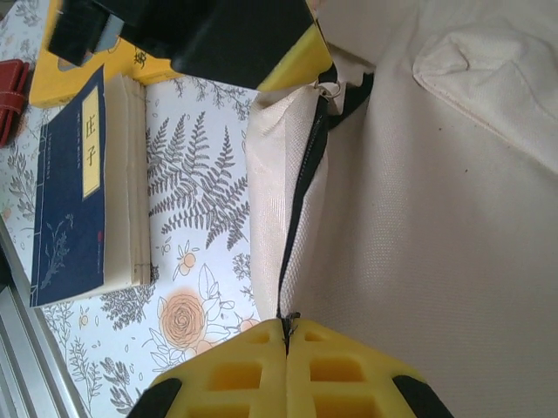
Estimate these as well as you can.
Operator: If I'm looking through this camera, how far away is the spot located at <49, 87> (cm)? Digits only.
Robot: 35.6
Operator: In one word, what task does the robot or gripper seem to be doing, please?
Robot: Zipping
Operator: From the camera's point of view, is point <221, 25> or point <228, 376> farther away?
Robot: point <221, 25>
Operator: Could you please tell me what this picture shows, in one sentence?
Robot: A yellow and black gripper is at the end of a dark zip on a cream fabric item, which lies on a floral-patterned surface beside a navy-covered book and other items.
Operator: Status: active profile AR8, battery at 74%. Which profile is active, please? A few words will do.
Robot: Profile AR8
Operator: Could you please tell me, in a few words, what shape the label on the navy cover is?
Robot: A narrow rectangle
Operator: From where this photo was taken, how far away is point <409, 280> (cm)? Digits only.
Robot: 15.9
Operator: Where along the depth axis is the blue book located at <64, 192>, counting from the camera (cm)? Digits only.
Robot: 30.1
